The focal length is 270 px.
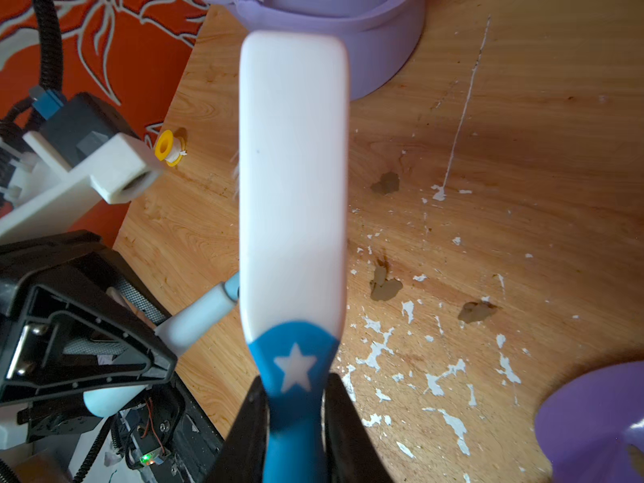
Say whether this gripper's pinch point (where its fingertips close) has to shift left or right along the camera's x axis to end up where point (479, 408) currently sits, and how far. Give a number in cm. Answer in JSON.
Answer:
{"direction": "right", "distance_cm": 13.1}

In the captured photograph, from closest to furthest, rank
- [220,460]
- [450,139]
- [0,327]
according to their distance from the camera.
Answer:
1. [220,460]
2. [0,327]
3. [450,139]

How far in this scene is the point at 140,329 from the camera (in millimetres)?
151

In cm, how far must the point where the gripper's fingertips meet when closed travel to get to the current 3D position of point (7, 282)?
14.6

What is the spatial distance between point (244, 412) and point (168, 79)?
697 mm

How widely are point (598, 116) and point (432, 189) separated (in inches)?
4.85

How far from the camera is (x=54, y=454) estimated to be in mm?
486

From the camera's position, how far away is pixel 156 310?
161 mm

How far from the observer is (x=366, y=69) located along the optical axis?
0.927ft

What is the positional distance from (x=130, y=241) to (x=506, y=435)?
621 millimetres

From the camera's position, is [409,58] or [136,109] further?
[136,109]

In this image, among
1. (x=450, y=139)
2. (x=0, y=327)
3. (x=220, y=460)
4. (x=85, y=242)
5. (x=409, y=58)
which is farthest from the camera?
(x=409, y=58)

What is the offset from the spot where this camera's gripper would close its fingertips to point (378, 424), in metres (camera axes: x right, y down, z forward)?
(0.058, 0.107, 0.160)

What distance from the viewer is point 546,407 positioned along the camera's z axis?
8.13 inches

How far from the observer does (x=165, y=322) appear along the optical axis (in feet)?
0.551

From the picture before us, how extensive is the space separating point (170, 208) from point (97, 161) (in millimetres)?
362

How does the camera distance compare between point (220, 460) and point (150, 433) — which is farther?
point (150, 433)

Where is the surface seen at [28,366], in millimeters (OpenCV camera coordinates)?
(-147, 58, 123)

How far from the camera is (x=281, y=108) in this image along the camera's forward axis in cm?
6.8

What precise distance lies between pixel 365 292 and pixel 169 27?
2.096 feet

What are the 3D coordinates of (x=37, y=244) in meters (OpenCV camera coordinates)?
(-0.158, 0.002, 0.136)

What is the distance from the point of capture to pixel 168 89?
22.31 inches

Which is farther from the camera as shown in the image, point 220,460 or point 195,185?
point 195,185

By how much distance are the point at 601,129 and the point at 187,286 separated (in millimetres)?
488

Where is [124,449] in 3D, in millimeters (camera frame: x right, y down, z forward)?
(-308, 302, 400)

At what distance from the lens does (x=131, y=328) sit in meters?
0.145

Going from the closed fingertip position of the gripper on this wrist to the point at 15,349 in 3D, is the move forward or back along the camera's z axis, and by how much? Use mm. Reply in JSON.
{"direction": "forward", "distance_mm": 23}
